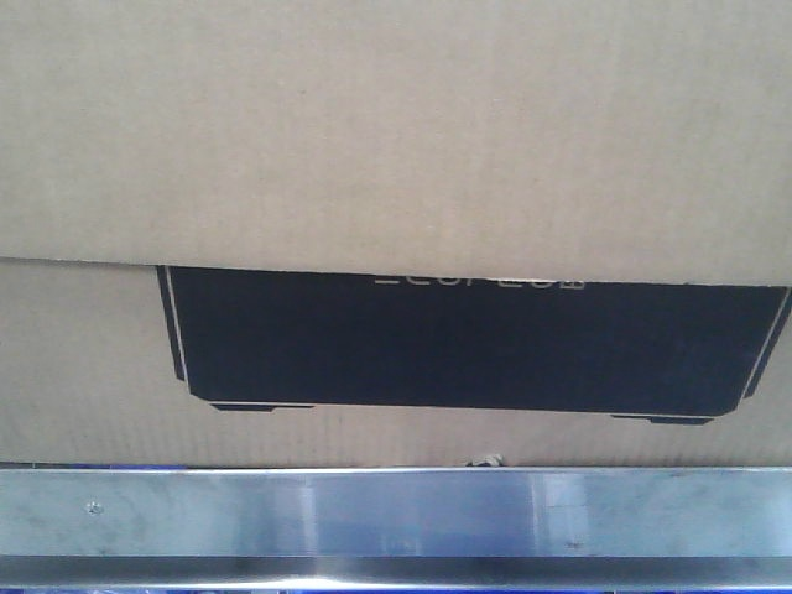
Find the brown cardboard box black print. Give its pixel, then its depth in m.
(288, 275), 0.240 m
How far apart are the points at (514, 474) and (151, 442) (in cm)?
17.3
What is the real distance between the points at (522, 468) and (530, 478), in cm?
0.6
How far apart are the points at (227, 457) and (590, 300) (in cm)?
18.2
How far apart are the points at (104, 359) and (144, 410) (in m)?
0.031
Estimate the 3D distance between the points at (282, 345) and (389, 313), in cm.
4.8
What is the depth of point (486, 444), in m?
0.286
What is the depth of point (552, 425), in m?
0.281
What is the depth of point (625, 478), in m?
0.290
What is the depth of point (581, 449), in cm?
29.0
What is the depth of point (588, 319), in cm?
25.1
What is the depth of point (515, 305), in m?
0.247
